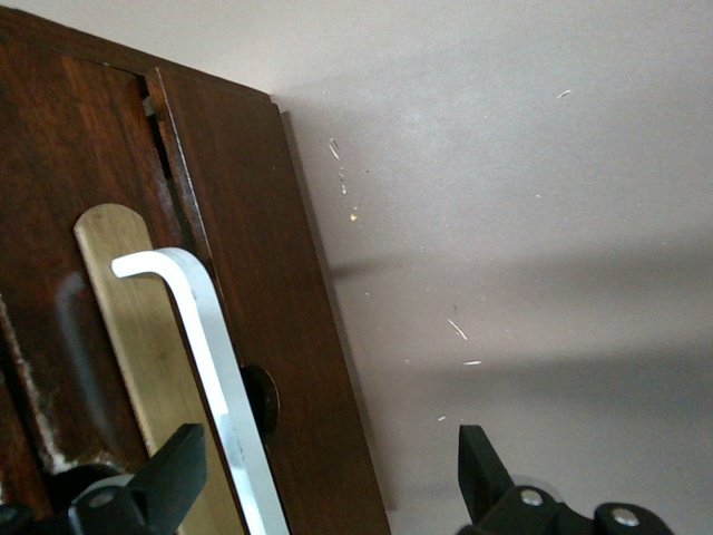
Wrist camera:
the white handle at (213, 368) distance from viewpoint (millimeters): 153
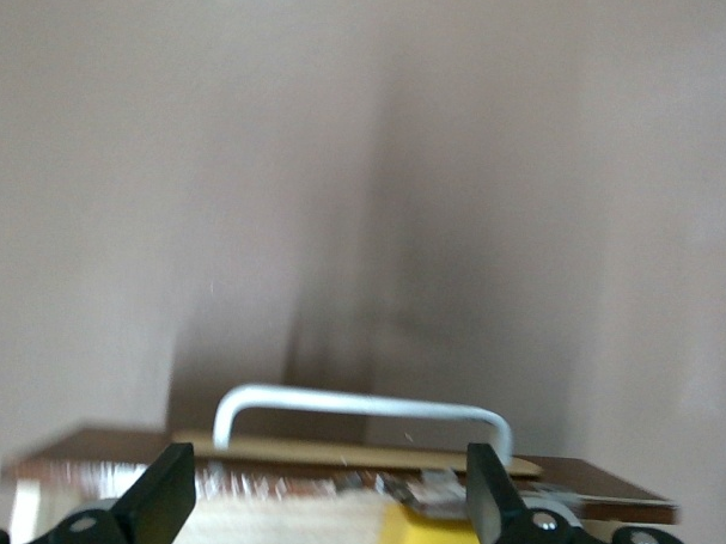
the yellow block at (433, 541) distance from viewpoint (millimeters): 238
